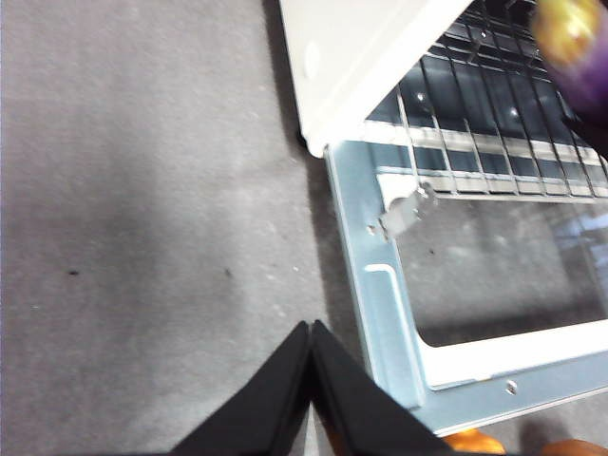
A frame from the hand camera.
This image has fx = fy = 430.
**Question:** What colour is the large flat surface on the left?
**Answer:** The large flat surface on the left is grey.

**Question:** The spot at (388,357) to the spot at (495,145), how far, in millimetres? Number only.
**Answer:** 211

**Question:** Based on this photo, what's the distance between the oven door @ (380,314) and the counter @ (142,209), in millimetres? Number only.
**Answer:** 139

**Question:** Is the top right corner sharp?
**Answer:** No, it's a bit blurry.

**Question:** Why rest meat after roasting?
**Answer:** To help it keep its juices.

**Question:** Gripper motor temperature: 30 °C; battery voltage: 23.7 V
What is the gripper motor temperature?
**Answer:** The gripper motor temperature is 30 °C.

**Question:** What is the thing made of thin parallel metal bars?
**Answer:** It is a wire rack.

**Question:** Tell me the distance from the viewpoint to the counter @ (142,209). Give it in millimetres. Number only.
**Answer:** 235

